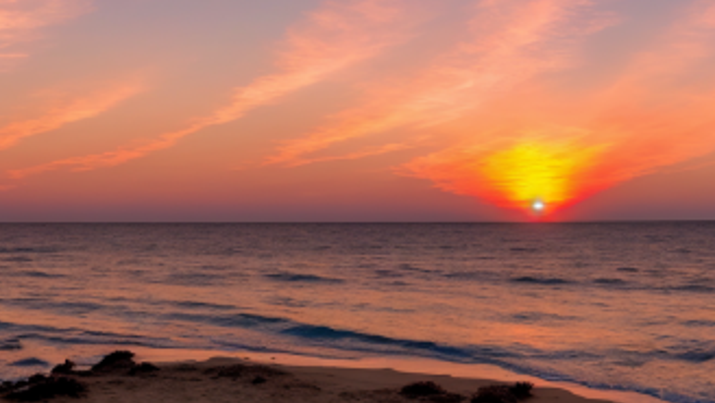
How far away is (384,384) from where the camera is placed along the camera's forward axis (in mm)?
20235

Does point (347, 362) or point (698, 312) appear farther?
point (698, 312)

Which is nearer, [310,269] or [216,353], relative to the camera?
[216,353]

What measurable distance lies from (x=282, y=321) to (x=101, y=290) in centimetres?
1810

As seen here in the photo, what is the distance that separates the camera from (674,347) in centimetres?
2734

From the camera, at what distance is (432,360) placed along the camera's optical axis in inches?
1010

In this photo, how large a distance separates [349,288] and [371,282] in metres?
5.47

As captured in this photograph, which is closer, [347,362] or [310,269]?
[347,362]

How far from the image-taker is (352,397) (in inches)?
719

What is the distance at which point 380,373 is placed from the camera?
22.0 meters

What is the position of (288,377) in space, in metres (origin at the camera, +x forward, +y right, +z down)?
(20.48, -1.90, 4.66)

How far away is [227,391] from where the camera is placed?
1869cm

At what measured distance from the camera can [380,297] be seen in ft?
145

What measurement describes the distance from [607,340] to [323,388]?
13749mm

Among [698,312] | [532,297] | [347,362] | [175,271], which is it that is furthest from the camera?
[175,271]

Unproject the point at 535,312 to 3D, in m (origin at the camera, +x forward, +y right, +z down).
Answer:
(37.33, 8.39, 5.22)

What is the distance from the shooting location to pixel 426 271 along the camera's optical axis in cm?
6549

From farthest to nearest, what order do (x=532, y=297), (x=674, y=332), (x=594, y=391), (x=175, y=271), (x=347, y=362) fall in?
(x=175, y=271) → (x=532, y=297) → (x=674, y=332) → (x=347, y=362) → (x=594, y=391)

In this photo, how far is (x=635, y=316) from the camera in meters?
35.4

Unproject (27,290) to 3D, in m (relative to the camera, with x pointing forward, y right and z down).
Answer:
(46.24, -20.75, 5.57)

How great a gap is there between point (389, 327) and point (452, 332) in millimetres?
2786

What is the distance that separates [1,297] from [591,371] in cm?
3310

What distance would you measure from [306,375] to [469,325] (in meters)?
13.2
